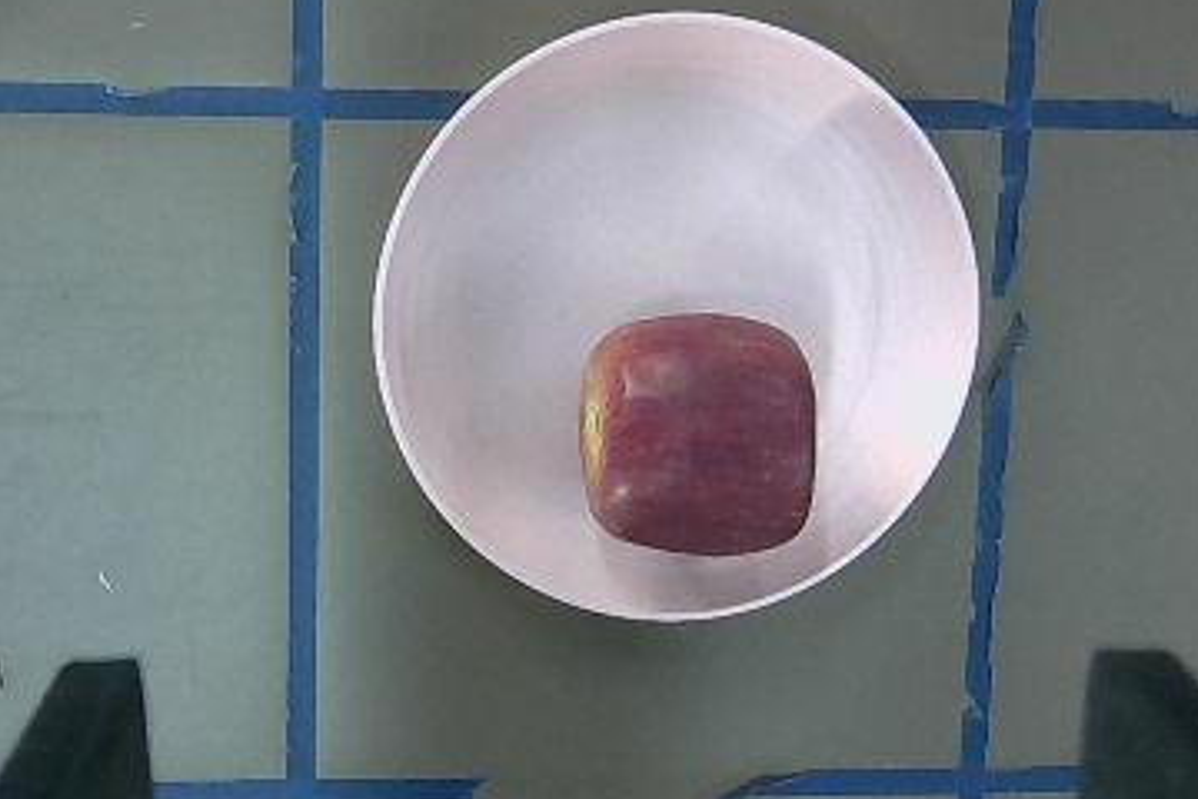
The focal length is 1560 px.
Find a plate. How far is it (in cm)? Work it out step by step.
Pixel: (524, 191)
Edge pixels: (374, 317), (983, 317)
Size in pixels = 983 − 374 = 609 px
Real size ≈ 19.5 cm
Distance = focal length × real size / size in pixels = 1560 × 19.5 / 609 = 50.0 cm
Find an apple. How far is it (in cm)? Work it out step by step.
Pixel: (697, 427)
Edge pixels: (697, 314), (697, 554)
Size in pixels = 554 − 314 = 240 px
Real size ≈ 7.1 cm
Distance = focal length × real size / size in pixels = 1560 × 7.1 / 240 = 46.1 cm
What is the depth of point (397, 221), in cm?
48.3
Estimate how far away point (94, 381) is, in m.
0.509
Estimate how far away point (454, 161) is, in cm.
48.8
